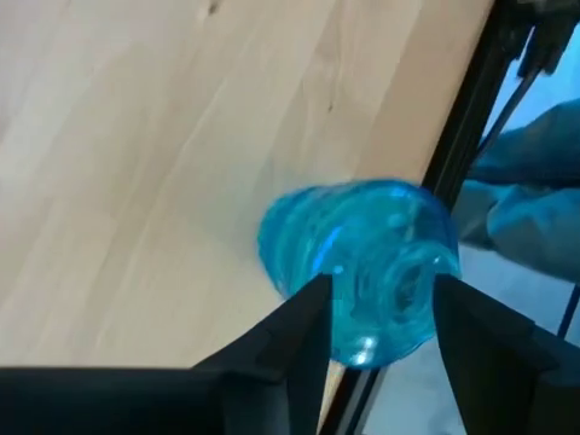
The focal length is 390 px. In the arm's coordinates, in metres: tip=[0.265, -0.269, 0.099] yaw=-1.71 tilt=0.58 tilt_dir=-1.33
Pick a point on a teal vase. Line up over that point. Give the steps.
Teal vase: pixel (360, 272)
Spot straight below the gripper: (350, 276)
Gap right in the picture ≈ 0.004 m
Gap up in the picture ≈ 0.001 m
Picture right, in the arm's axes = (cos(yaw), sin(yaw)) = (cos(-1.71), sin(-1.71)) = (-0.139, -0.990)
Picture up, in the arm's axes = (-sin(yaw), cos(yaw)) = (0.990, -0.139)
Move = gap right × picture right + gap up × picture up = 0.004 × (-0.139, -0.990) + 0.001 × (0.990, -0.139) = (0.000, -0.004) m
New position = tip + move = (0.265, -0.269) + (0.000, -0.004) = (0.265, -0.273) m
Length of the move = √(0.000² + (-0.004)²) = 0.004 m
Lined up before the move (within 0.02 m)? 0.004 < 0.02, so yes
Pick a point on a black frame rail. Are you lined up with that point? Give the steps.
Black frame rail: pixel (463, 115)
Spot straight below the gripper: (350, 276)
Gap right in the picture ≈ 0.128 m
Gap up in the picture ≈ 0.065 m
Picture right, in the arm's axes = (cos(yaw), sin(yaw)) = (cos(-1.71), sin(-1.71)) = (-0.139, -0.990)
Picture up, in the arm's axes = (-sin(yaw), cos(yaw)) = (0.990, -0.139)
Move = gap right × picture right + gap up × picture up = 0.128 × (-0.139, -0.990) + 0.065 × (0.990, -0.139) = (0.047, -0.136) m
New position = tip + move = (0.265, -0.269) + (0.047, -0.136) = (0.312, -0.405) m
Length of the move = √(0.047² + (-0.136)²) = 0.144 m
Lined up (within 0.02 m)? 0.144 ≥ 0.02, so no
